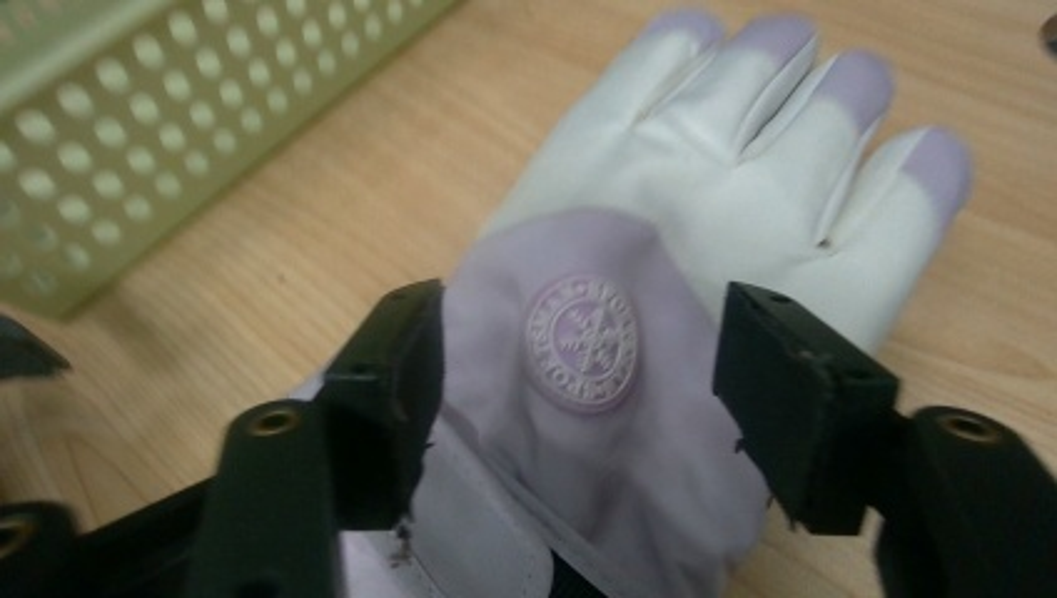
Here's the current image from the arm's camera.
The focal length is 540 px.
Give the position of the round lilac badge in the camera frame (x right, y down, z forward), in centimetres. (1.2, 0.6, 11.8)
Could you estimate the x, y, z coordinates of the glove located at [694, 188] relative to the camera? I'd like them in centimetres, and the axes are x right, y down, z forward. (4.2, -2.8, 13.8)
